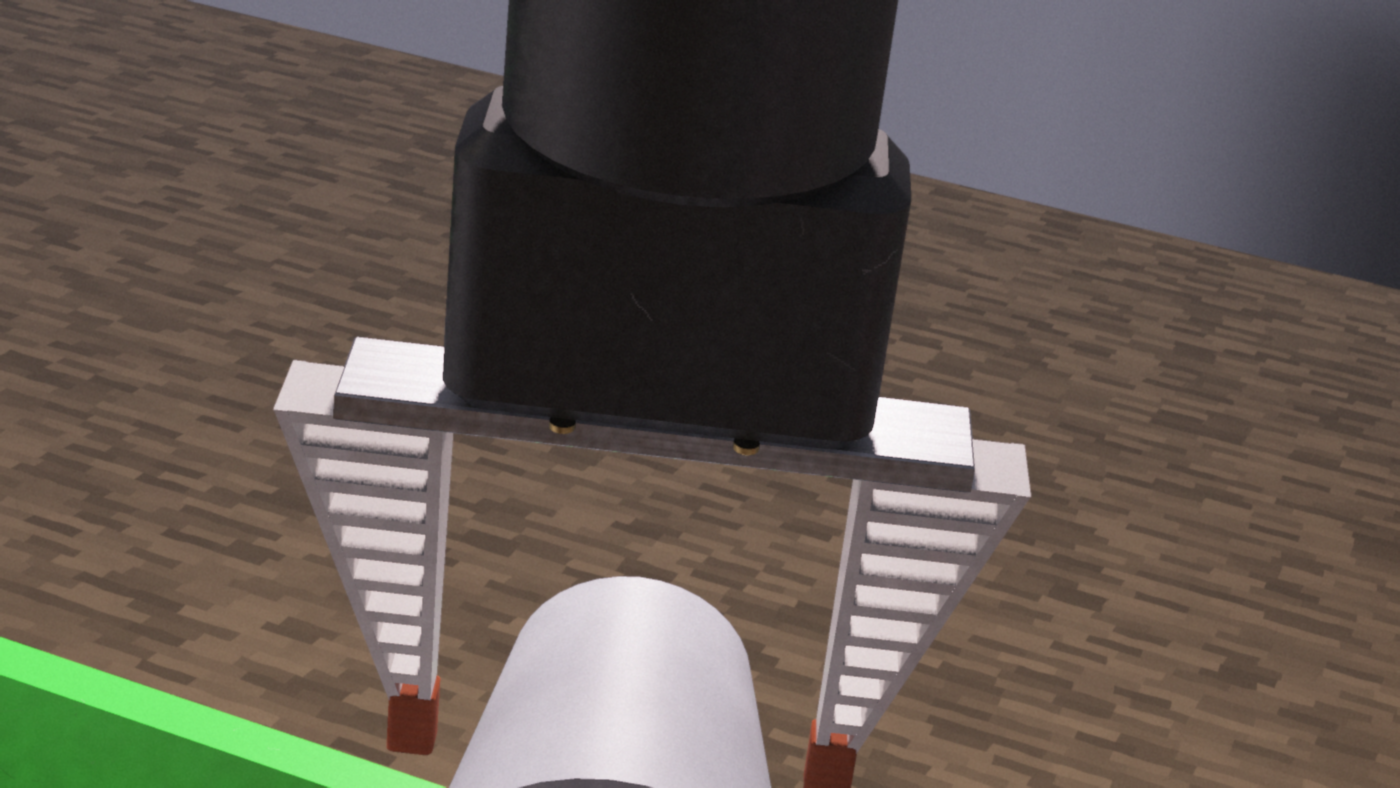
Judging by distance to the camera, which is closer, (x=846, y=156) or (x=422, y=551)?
(x=846, y=156)

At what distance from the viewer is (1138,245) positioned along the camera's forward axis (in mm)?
4676

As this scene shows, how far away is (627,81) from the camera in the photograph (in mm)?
381

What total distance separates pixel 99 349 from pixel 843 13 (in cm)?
340.8

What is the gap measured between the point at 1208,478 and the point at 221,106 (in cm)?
216.1

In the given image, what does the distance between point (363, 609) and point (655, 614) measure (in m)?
0.07

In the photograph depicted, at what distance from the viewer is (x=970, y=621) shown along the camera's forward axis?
3206mm

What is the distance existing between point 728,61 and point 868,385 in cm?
7.6

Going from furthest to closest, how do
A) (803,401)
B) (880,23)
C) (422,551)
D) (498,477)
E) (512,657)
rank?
(498,477) → (512,657) → (422,551) → (803,401) → (880,23)

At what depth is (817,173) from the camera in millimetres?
396

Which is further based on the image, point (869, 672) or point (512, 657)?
point (512, 657)

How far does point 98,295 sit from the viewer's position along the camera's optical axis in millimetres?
3843

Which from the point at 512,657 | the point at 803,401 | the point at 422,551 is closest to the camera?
the point at 803,401

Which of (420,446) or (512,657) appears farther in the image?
(512,657)

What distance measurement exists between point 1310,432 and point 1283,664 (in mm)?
821

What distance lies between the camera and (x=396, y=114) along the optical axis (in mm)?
4857

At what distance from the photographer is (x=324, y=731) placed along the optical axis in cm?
277.7

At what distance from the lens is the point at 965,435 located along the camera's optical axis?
1.469 feet

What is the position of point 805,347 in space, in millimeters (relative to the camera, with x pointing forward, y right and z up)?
(423, 19, 8)

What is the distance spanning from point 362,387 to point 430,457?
0.061 ft

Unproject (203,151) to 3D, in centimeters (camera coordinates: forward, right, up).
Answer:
(451.8, -94.1, 46.0)

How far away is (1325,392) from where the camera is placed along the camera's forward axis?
4.10 m

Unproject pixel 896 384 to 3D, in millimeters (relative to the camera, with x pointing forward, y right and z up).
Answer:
(3907, 322, 16)
